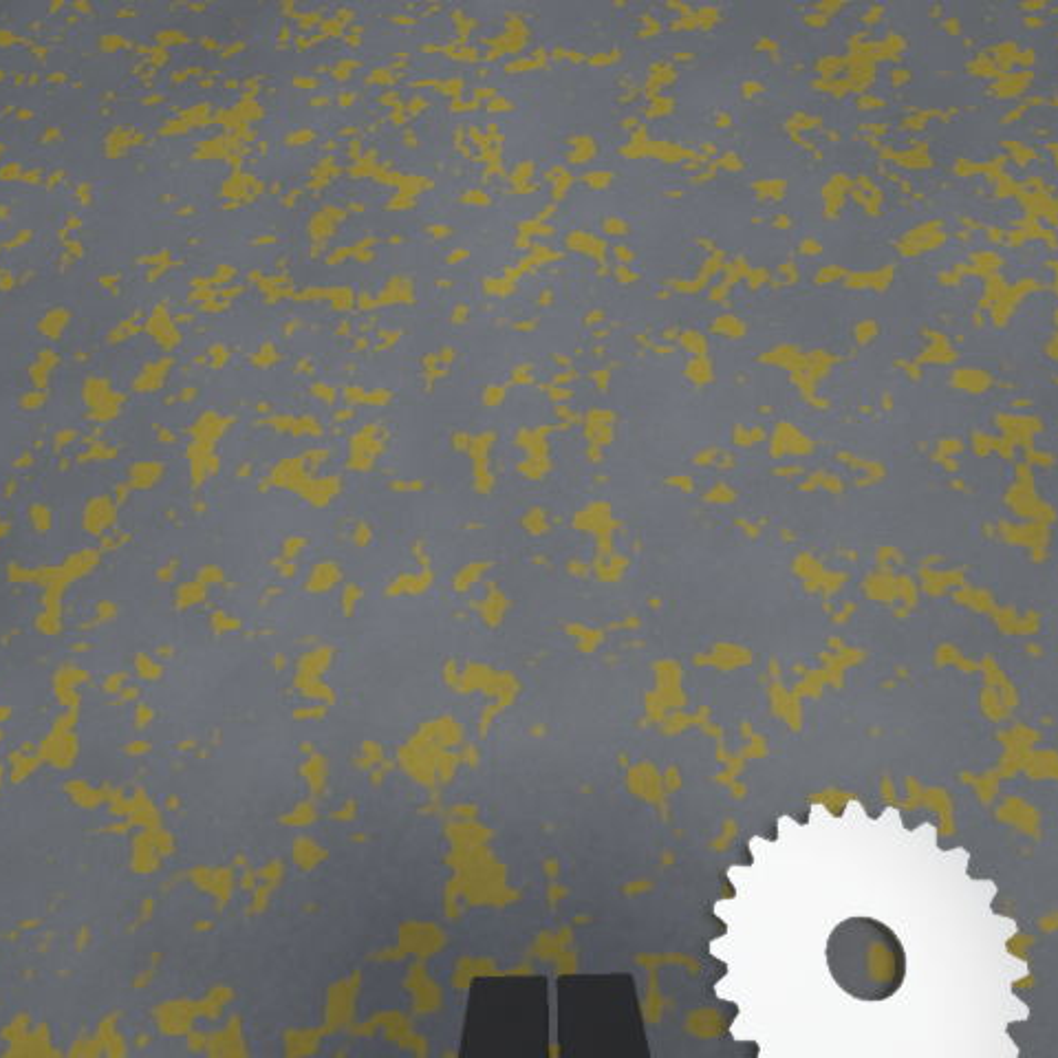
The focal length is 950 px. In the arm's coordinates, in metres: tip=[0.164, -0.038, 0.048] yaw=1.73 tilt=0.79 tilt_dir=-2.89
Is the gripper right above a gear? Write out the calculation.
Gear: pixel (884, 893)
Going straight down, the gripper lands at: (570, 1042)
Offset right in the picture ≈ 0.046 m
Offset up in the picture ≈ 0.018 m
Picture right, in the arm's axes = (cos(yaw), sin(yaw)) = (cos(1.73), sin(1.73)) = (-0.159, 0.987)
Picture up, in the arm's axes = (-sin(yaw), cos(yaw)) = (-0.987, -0.159)
Move = offset right · picture right + offset up · picture up = 0.046 · (-0.159, 0.987) + 0.018 · (-0.987, -0.159) = (-0.025, 0.043) m
New position = tip + move = (0.164, -0.038) + (-0.025, 0.043) = (0.139, 0.005) m
Length of the move = √((-0.025)² + 0.043²) = 0.050 m
Lined up (within 0.02 m)? 0.050 ≥ 0.02, so no
